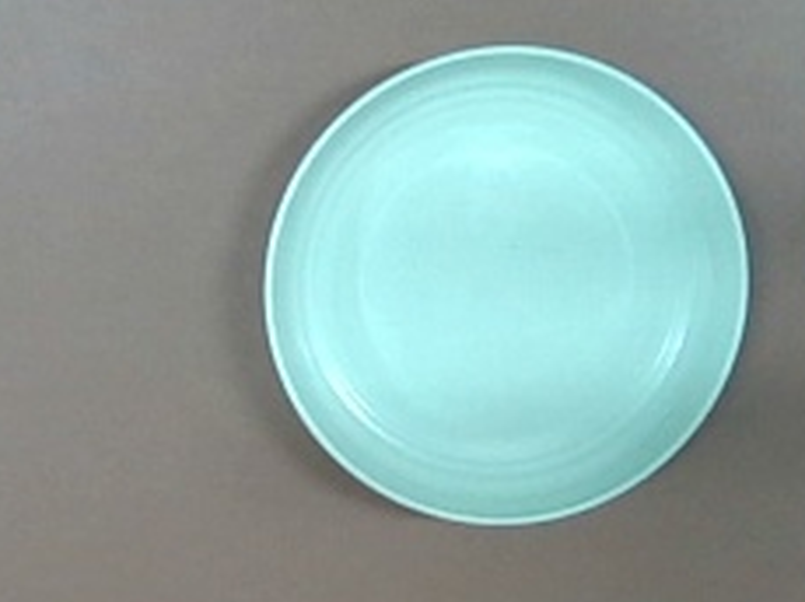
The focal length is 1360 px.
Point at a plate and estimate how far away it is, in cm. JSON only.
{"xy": [509, 239], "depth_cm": 53.1}
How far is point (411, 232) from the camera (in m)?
0.53
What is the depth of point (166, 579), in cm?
55.8
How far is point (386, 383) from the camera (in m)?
0.54
